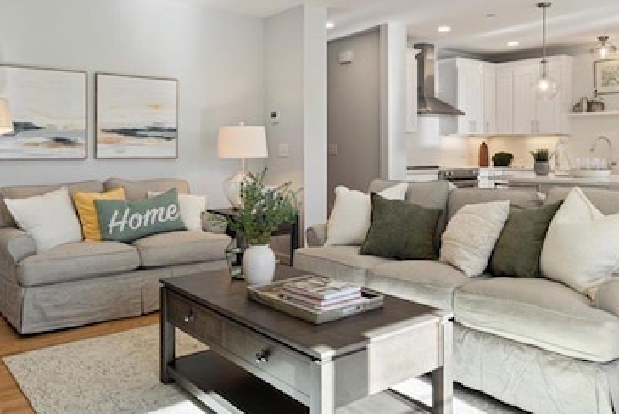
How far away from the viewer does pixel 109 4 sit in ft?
15.7

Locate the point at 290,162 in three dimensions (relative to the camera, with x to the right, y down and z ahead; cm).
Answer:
(-18, -45, 545)

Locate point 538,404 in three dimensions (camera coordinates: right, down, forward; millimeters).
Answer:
(948, 808, 2368)

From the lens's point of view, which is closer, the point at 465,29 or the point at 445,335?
the point at 445,335

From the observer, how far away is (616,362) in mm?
2209

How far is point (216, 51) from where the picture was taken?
17.7 ft

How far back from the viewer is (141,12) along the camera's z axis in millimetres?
4947

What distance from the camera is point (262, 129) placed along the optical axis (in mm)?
4998

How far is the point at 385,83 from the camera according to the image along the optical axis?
5.93 m

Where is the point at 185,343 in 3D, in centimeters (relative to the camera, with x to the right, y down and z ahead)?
(-73, 80, 342)

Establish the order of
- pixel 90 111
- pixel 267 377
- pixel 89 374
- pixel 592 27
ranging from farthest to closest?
pixel 592 27, pixel 90 111, pixel 89 374, pixel 267 377

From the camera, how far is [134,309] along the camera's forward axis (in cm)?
403

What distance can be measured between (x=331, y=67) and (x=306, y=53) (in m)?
1.64

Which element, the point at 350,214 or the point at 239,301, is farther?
the point at 350,214

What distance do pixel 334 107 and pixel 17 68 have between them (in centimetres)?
351

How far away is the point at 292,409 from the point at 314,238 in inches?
67.5

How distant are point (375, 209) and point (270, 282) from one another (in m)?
1.17

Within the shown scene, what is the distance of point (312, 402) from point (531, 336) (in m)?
1.05

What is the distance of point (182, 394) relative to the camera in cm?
276

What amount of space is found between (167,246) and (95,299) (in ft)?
1.89

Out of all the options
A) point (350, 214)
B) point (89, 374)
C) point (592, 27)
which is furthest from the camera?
point (592, 27)

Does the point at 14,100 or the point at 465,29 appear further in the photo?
the point at 465,29

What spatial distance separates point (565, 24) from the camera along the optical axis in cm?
599
